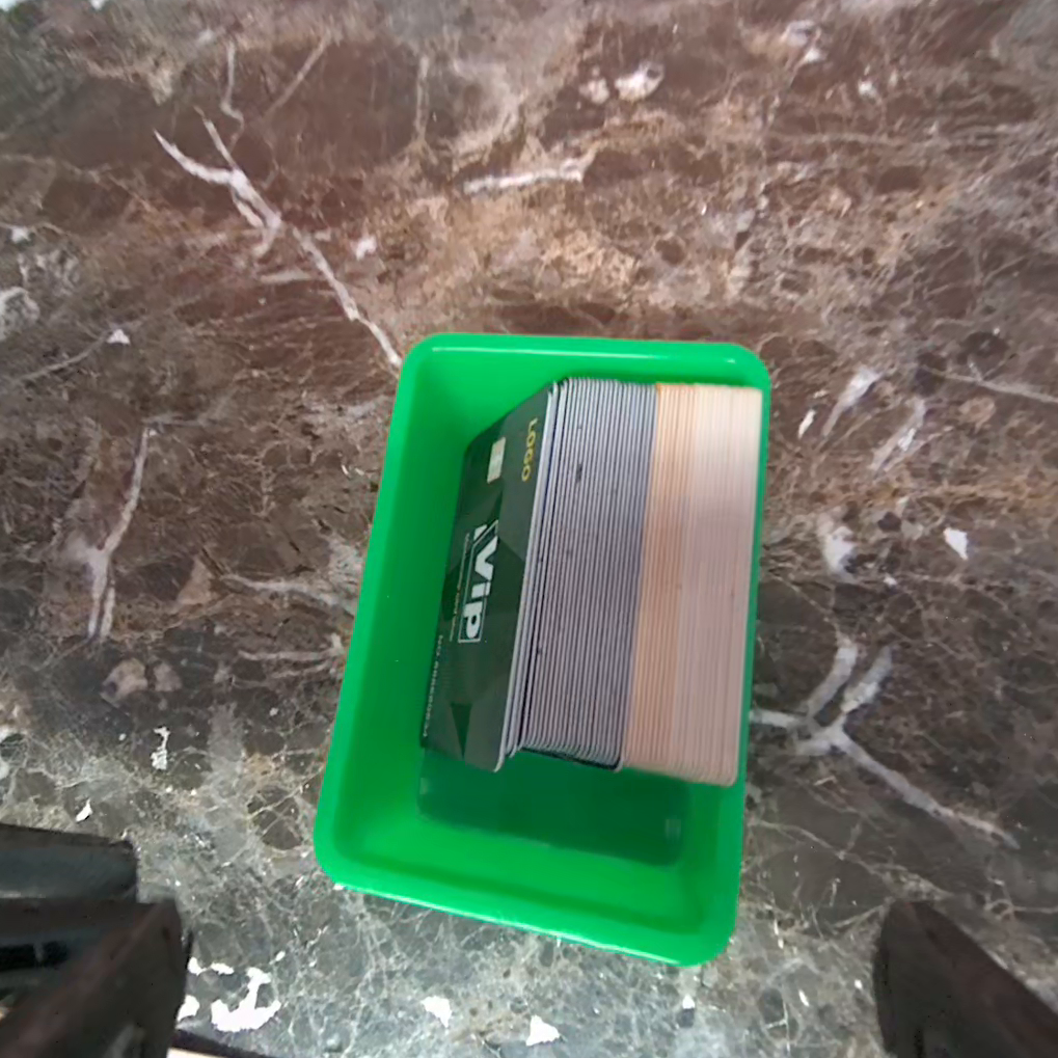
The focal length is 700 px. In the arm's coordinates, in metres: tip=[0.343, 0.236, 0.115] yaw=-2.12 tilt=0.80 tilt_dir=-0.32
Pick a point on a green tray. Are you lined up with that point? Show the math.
Green tray: pixel (555, 846)
Spot straight below the gripper: (595, 865)
Offset right in the image ≈ -0.012 m
Offset up in the image ≈ 0.003 m
Image right, in the arm's axes = (cos(yaw), sin(yaw)) = (cos(-2.12), sin(-2.12)) = (-0.522, -0.853)
Image up, in the arm's axes = (-sin(yaw), cos(yaw)) = (0.853, -0.522)
Move = offset right × image right + offset up × image up = -0.012 × (-0.522, -0.853) + 0.003 × (0.853, -0.522) = (0.009, 0.009) m
Target = tip + move = (0.343, 0.236) + (0.009, 0.009) = (0.352, 0.245) m
Distance to move = √(0.009² + 0.009²) = 0.013 m
Lined up (within 0.02 m)? 0.013 < 0.02, so yes
